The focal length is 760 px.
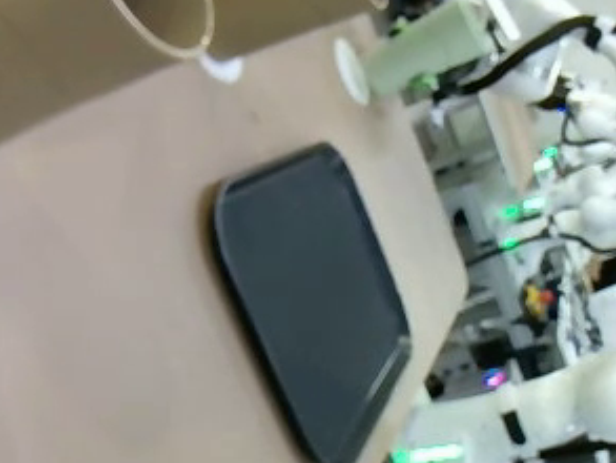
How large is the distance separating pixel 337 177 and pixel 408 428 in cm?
50.1

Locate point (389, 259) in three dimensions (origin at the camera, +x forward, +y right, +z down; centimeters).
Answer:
(94.7, 10.1, 3.5)

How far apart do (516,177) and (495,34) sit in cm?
144.4

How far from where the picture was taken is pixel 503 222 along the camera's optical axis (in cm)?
263.9

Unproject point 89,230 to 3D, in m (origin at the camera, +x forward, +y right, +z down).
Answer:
(0.467, -0.136, -0.002)

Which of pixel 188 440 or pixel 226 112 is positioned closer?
pixel 188 440

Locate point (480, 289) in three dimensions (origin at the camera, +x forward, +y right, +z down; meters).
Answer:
(2.726, 0.621, 0.206)

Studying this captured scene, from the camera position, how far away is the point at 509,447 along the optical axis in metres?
1.109

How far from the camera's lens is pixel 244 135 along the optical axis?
702 millimetres

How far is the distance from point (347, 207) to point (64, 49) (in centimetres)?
59.9

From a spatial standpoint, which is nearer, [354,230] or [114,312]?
[114,312]

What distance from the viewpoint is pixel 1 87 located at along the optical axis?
0.303 metres

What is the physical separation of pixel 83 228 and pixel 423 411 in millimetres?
852

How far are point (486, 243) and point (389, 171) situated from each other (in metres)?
1.512

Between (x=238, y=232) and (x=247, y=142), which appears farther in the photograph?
(x=247, y=142)

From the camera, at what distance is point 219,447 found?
510mm

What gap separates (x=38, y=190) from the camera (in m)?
0.436

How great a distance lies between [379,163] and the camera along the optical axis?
3.410ft

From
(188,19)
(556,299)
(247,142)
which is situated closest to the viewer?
(188,19)

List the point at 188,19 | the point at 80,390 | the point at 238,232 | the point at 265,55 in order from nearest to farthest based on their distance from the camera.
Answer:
the point at 188,19
the point at 80,390
the point at 238,232
the point at 265,55

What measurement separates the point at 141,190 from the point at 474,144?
8.353 ft

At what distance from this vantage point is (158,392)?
1.558 feet

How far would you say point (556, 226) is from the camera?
251.3 centimetres
